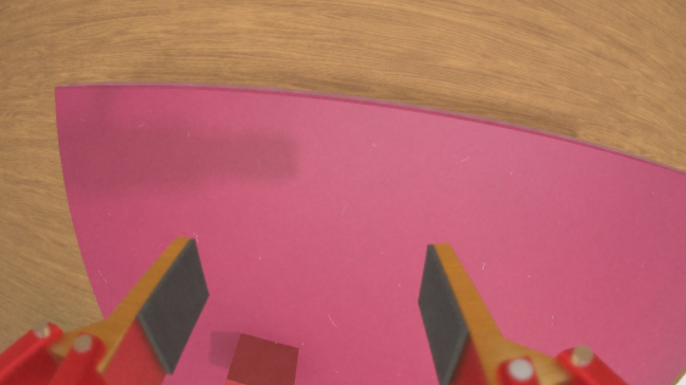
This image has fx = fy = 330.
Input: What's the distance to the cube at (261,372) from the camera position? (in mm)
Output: around 227 millimeters
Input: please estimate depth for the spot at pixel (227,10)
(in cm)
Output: around 76.2 centimeters
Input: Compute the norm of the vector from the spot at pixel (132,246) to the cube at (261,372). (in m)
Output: around 0.145 meters
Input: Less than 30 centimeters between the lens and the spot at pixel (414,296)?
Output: yes
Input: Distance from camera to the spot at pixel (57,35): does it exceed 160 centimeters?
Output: no
